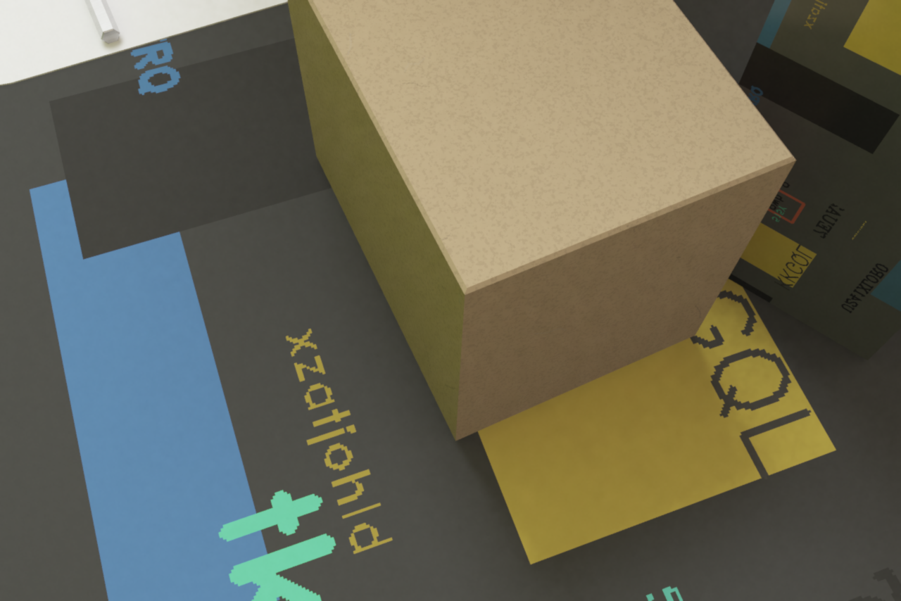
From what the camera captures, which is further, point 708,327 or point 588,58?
point 708,327

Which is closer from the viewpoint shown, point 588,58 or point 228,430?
point 588,58

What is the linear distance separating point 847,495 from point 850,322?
0.046 m

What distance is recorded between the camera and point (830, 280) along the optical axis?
24.3 centimetres

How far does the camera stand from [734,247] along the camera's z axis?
0.707ft

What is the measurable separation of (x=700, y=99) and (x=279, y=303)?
13.0cm

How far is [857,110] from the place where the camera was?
198 millimetres

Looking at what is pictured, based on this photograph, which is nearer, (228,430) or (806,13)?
(806,13)

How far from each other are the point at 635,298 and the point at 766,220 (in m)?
0.051

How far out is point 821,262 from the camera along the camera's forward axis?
0.240m

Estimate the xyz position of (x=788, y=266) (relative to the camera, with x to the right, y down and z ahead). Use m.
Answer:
(0.090, -0.009, 0.250)

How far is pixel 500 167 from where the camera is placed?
7.30 inches

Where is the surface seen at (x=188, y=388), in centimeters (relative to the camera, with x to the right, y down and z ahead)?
(-7.1, 2.4, 25.3)

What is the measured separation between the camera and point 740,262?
0.261 metres

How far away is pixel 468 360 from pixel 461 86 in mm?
58

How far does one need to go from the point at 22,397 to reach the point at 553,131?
6.31 inches

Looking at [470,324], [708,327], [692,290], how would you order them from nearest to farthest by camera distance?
[470,324], [692,290], [708,327]

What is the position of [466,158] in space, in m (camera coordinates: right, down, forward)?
(0.003, -0.028, 0.186)

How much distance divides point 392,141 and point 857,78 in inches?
3.78

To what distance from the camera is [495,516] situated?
0.781ft

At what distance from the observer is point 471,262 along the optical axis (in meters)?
0.176

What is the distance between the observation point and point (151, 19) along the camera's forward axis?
12.31 inches

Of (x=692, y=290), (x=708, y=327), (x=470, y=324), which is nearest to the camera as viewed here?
(x=470, y=324)
